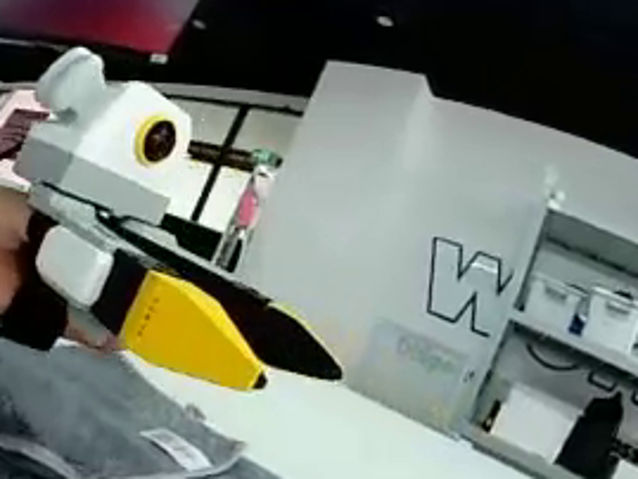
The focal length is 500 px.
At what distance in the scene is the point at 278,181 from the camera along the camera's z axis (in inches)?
127.27

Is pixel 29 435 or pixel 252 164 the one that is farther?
pixel 252 164

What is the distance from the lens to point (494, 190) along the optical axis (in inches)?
115.08

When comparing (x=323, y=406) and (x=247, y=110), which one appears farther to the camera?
(x=247, y=110)

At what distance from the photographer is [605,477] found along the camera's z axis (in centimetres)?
196.4

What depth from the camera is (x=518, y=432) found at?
2108 mm

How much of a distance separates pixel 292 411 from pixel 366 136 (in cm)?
263.0

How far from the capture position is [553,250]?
2.66 meters

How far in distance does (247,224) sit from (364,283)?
811 millimetres

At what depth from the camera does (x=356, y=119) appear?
3.17 meters

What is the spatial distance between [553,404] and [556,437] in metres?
0.16

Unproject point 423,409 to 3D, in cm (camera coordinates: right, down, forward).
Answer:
(51.7, 79.1, 226.9)

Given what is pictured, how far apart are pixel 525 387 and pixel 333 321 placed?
1.18 m

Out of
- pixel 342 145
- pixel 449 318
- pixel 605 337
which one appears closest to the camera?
pixel 605 337

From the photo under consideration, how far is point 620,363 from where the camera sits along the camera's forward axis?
1.82 meters

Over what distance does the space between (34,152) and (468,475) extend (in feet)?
2.58

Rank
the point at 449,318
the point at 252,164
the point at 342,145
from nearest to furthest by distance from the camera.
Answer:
the point at 449,318
the point at 342,145
the point at 252,164

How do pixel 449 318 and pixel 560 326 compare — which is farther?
pixel 449 318

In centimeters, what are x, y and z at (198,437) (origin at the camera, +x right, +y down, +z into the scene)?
(-9.6, 15.9, 37.3)

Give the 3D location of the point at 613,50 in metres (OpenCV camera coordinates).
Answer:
(1.547, -1.051, 2.169)

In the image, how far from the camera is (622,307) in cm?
190.4

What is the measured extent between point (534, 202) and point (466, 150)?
0.54 m

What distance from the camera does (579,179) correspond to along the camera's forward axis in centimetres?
277.5
